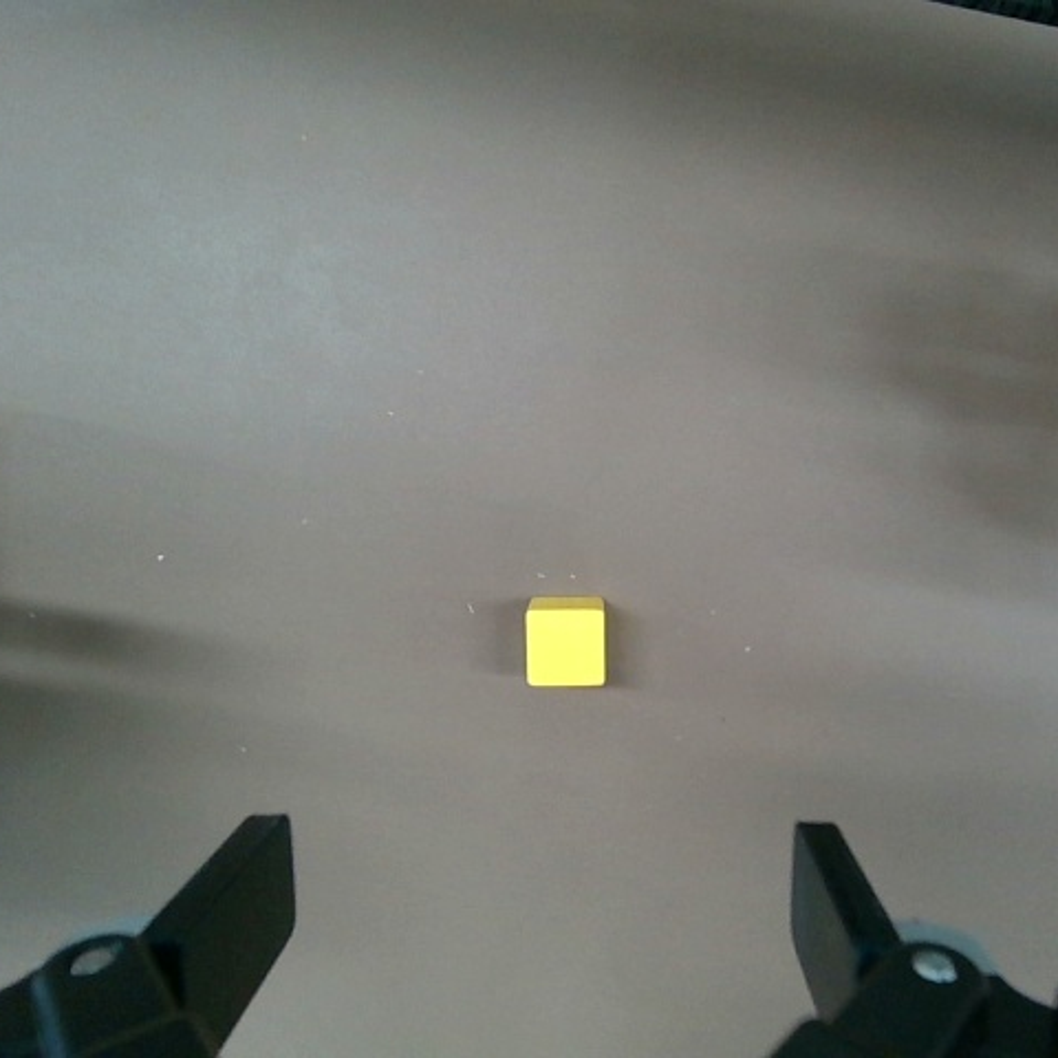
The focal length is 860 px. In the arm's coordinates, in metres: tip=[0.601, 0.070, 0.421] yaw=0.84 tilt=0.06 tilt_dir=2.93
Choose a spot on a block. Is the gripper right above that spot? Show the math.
Block: at (565, 644)
Where the gripper would land: (603, 578)
Gap right in the picture ≈ -0.023 m
Gap up in the picture ≈ -0.037 m
Picture right, in the arm's axes = (cos(yaw), sin(yaw)) = (cos(0.84), sin(0.84)) = (0.667, 0.745)
Picture up, in the arm's axes = (-sin(yaw), cos(yaw)) = (-0.745, 0.667)
Move = gap right · picture right + gap up · picture up = -0.023 · (0.667, 0.745) + (-0.037) · (-0.745, 0.667) = (0.012, -0.042) m
Target = tip + move = (0.601, 0.070) + (0.012, -0.042) = (0.613, 0.028) m
Distance to move = √(0.012² + (-0.042)²) = 0.044 m
Lined up (within 0.02 m)? 0.044 ≥ 0.02, so no
